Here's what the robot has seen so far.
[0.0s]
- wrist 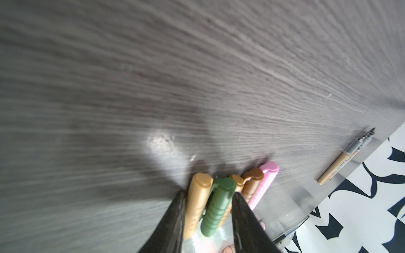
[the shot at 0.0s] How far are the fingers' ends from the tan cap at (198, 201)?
Estimated at 0.007 m.

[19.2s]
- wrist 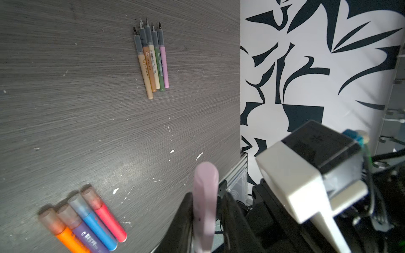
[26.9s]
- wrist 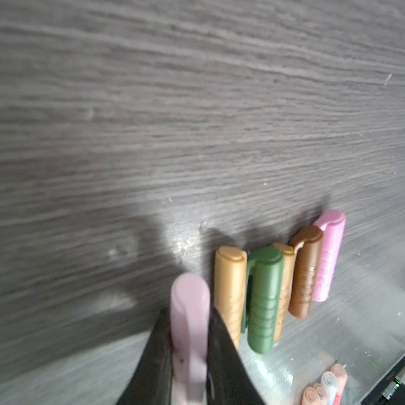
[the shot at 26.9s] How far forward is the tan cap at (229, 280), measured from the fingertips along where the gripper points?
Roughly 0.007 m.

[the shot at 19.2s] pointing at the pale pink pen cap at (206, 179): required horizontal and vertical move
Move 0.000 m to the left and 0.032 m up.

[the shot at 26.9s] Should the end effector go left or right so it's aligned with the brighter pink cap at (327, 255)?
That's right.

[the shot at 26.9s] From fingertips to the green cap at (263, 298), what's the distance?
0.039 m in a straight line.

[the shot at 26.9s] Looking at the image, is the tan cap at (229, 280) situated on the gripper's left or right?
For the tan cap at (229, 280), it's right.

